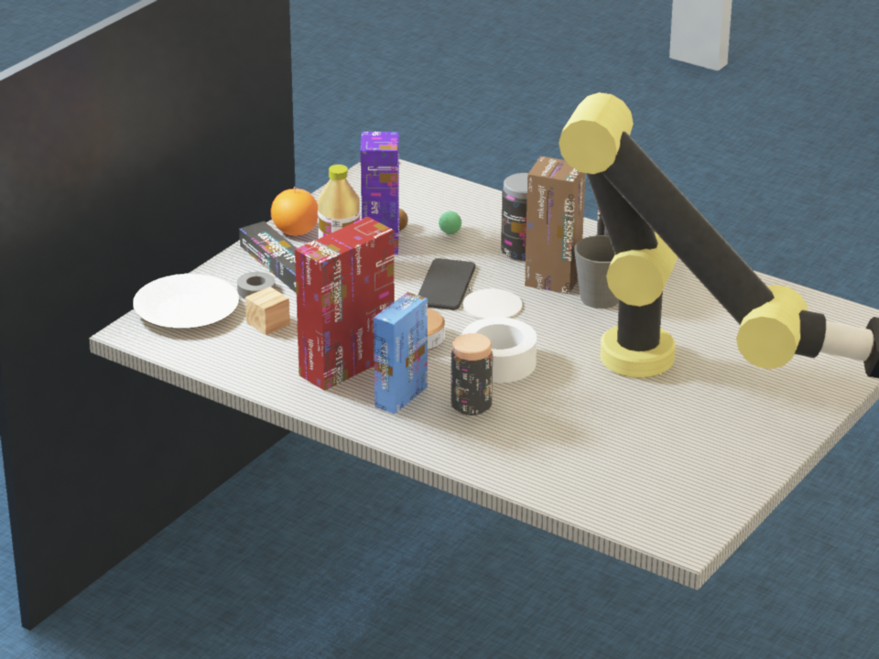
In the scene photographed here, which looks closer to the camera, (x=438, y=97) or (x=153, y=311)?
(x=153, y=311)

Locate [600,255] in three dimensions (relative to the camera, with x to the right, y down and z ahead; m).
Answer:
(0.262, -0.120, 3.828)

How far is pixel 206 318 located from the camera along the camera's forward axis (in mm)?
3760

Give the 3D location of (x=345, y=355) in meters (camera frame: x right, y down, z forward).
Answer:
(-0.144, 0.040, 3.590)

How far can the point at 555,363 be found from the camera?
143.96 inches

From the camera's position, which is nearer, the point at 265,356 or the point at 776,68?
the point at 265,356

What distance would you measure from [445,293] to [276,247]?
300 mm

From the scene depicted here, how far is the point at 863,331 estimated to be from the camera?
11.284 feet

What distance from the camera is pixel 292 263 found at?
3852 millimetres

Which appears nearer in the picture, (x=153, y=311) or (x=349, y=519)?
(x=153, y=311)

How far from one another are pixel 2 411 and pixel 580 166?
1.105 metres

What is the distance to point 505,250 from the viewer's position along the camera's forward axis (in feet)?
12.902

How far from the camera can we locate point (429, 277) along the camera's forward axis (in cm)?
386.7

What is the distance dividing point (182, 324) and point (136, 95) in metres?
0.452

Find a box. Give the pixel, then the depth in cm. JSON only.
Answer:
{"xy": [381, 179], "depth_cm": 387.4}

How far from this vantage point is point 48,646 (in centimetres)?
411.7

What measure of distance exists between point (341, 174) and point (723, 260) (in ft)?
2.322

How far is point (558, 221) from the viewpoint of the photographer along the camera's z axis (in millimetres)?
3777
